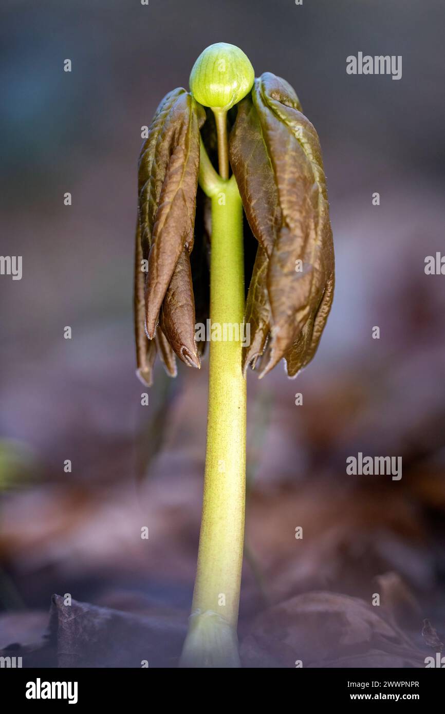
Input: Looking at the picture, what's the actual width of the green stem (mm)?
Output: 7
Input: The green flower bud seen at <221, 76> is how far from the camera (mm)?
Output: 171
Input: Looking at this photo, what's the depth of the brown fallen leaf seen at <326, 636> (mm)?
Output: 186
